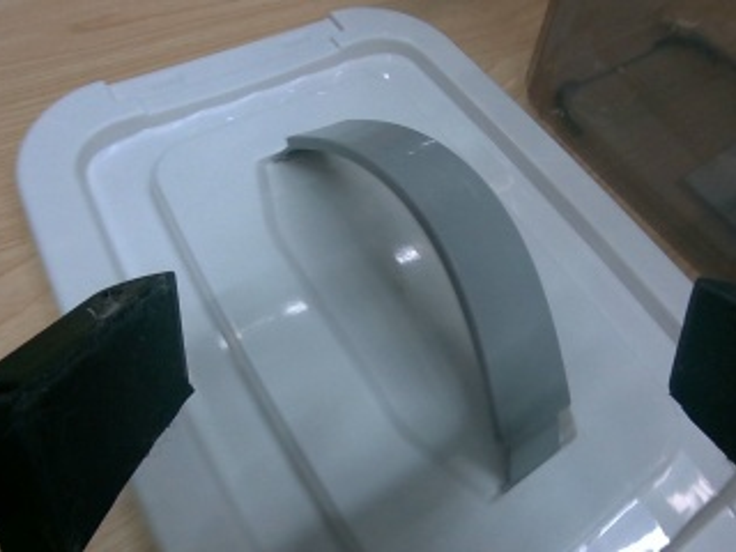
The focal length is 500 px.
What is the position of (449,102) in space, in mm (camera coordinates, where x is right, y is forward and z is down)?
(34, 207, -72)

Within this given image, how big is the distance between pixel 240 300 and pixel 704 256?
16.6 cm

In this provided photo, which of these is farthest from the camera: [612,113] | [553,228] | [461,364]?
[612,113]

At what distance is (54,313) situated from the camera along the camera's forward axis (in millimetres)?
149

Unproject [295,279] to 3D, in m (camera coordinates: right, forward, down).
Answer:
(-0.023, 0.161, 0.001)

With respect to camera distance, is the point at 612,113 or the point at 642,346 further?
the point at 612,113

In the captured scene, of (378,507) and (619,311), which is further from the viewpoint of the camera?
(619,311)

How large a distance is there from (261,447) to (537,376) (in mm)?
75

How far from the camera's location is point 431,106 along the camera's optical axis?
0.671 ft

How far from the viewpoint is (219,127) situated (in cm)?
18.9

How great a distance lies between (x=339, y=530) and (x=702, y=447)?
11.0 centimetres

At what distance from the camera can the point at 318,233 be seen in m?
0.170

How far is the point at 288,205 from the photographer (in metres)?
0.174

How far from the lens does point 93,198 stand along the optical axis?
16.6 cm

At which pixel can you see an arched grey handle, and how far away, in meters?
(456, 277), 0.113 meters

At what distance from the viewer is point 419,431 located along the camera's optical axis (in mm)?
142

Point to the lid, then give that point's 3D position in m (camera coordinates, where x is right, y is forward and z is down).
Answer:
[182,139], at (-0.067, 0.184, -0.050)

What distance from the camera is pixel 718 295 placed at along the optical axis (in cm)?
7.3

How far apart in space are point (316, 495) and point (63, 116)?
15.3 cm
